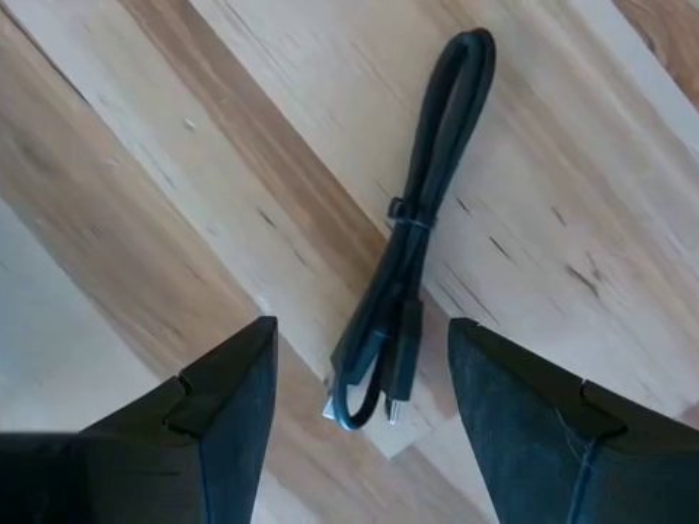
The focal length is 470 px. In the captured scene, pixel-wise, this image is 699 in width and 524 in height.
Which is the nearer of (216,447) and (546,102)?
(216,447)

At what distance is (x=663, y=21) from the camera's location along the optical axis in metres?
0.13

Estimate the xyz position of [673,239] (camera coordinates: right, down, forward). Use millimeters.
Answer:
(94, -7, 140)

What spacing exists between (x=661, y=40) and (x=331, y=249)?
0.11 meters

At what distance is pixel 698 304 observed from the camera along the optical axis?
142mm

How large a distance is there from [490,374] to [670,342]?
92 mm

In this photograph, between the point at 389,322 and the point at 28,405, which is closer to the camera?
the point at 389,322

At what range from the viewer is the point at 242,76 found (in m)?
0.14

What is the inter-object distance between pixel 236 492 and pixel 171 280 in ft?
0.30

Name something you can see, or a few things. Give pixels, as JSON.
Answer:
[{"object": "black cable", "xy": [418, 248]}]

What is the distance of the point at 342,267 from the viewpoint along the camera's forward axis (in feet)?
0.48

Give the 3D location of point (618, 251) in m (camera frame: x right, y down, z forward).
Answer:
(0.079, -0.003, 0.142)

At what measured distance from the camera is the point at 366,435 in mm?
153

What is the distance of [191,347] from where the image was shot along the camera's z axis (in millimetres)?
153

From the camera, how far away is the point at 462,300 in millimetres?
146

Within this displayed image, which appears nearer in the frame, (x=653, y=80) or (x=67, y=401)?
(x=653, y=80)

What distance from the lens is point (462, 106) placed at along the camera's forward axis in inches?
5.20

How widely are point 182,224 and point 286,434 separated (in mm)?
76
